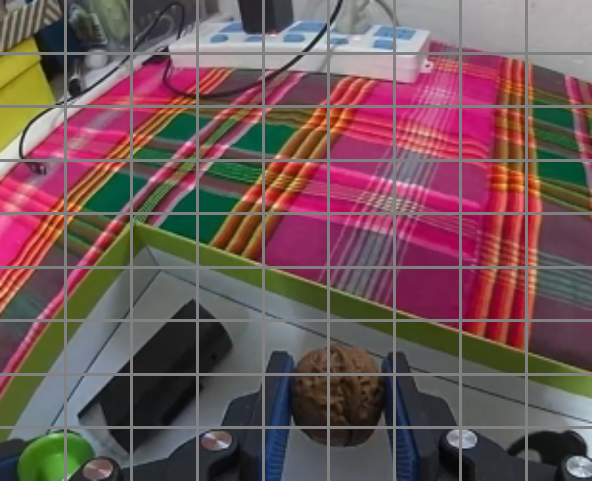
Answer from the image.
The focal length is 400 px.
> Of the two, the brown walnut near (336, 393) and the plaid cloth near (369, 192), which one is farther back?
The plaid cloth
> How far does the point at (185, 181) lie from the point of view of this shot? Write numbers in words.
Nine inches
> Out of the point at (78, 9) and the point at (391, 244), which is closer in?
The point at (391, 244)
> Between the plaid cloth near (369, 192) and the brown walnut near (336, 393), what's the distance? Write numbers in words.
Five inches
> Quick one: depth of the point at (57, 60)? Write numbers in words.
Eighteen inches
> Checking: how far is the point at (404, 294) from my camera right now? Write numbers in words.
Seven inches
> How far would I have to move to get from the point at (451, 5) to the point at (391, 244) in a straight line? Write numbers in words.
Thirteen inches
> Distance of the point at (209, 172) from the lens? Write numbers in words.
Nine inches
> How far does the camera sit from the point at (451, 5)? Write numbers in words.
Fourteen inches
